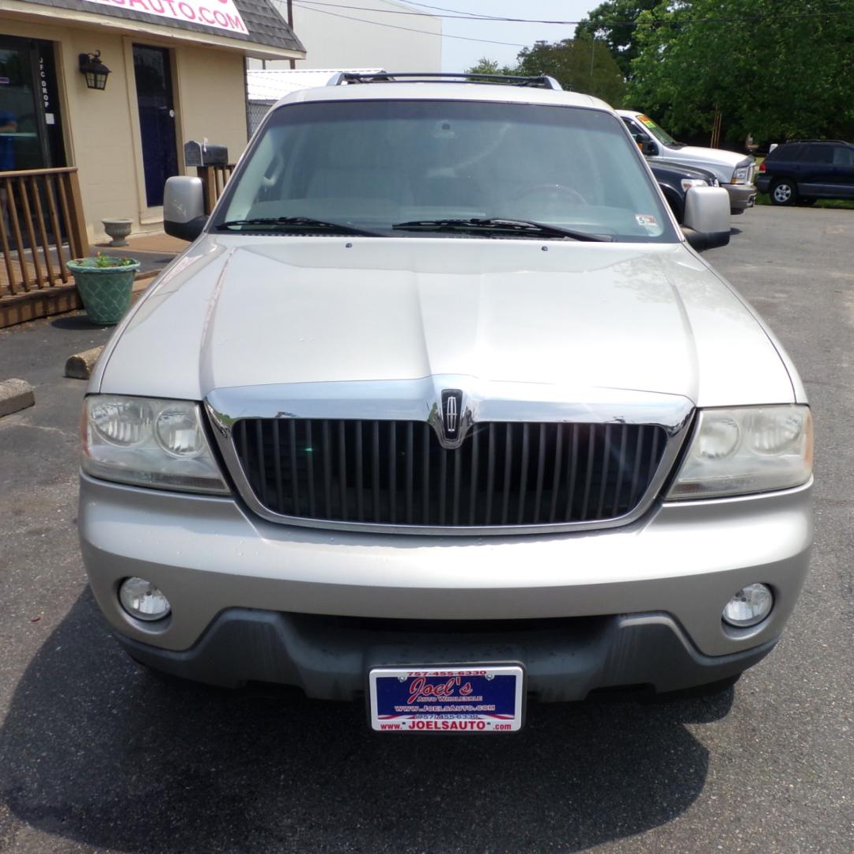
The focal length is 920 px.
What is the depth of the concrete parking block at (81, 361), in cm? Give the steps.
Endpoints: (65, 376), (101, 346)
Real size: about 31.5 cm
Size in the image = sqrt((101 - 65)^2 + (376 - 346)^2) = 47 px
Distance = focal length * real size / size in the image = 920 * 31.5 / 47 = 616.6 cm
